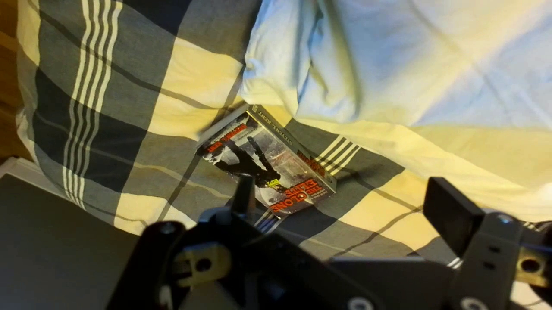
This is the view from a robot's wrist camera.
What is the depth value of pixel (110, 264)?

The depth is 126.3 centimetres.

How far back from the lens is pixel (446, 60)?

Roughly 22.5 centimetres.

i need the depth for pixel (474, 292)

I'd estimate 7.2 centimetres.

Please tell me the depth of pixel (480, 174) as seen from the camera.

Close to 29.5 centimetres.

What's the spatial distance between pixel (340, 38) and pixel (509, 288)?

roughly 20.3 centimetres

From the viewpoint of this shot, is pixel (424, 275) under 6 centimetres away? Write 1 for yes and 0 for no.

0

